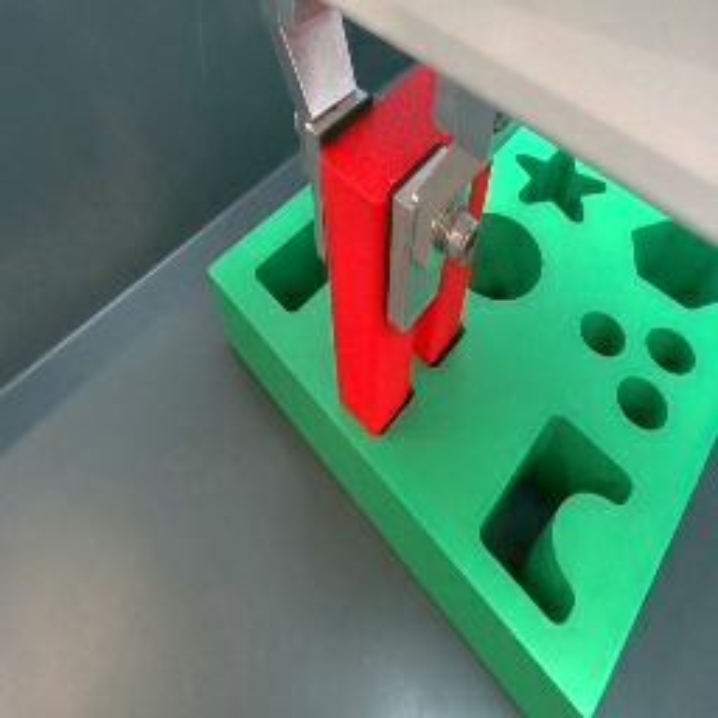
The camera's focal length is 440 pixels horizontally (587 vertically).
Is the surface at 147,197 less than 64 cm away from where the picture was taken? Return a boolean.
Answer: true
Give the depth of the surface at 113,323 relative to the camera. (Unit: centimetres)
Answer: roughly 29.2 cm
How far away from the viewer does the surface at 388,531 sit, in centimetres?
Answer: roughly 21.2 cm
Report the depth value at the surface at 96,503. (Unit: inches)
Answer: roughly 9.3 in
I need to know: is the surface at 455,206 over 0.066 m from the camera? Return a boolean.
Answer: true
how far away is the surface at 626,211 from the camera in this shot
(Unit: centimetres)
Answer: roughly 25.8 cm
